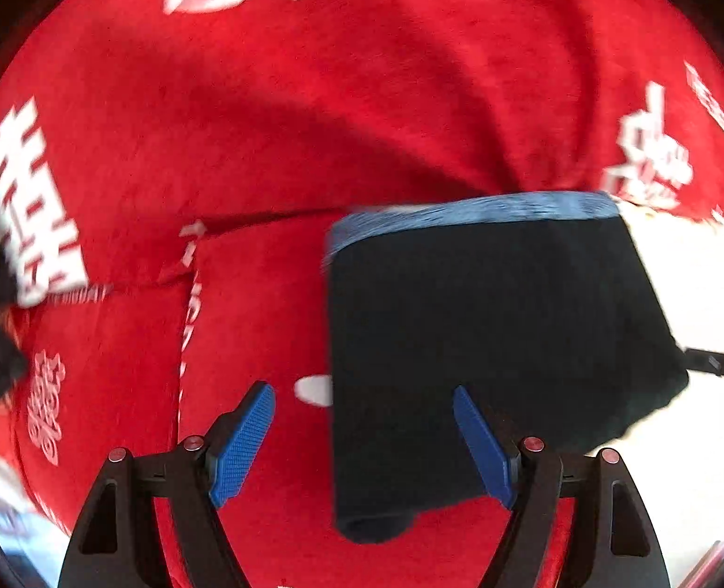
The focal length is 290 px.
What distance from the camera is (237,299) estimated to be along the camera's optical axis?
276 millimetres

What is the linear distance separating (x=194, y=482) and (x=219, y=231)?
1.014 ft

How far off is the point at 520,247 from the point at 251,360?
0.25 meters

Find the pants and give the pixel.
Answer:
[492, 344]

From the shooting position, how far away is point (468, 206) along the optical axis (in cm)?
20.2

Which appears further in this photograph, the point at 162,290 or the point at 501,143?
the point at 162,290

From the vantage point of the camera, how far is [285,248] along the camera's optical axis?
28.2 cm

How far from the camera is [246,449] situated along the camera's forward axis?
8.3 cm

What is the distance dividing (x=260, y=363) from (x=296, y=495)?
4.75 inches

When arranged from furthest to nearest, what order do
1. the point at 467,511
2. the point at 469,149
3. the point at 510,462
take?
1. the point at 469,149
2. the point at 467,511
3. the point at 510,462

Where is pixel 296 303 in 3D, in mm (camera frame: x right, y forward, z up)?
(-60, 260, -8)

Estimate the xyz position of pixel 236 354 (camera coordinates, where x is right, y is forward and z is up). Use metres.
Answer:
(-0.122, 0.254, -0.058)

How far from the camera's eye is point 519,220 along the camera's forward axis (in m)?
0.19

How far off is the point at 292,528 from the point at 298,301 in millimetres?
200

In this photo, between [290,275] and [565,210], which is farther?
[290,275]

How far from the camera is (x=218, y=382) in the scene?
0.25 metres

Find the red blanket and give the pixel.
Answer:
(268,129)

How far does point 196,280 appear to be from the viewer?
0.30 m

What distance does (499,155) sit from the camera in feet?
0.70
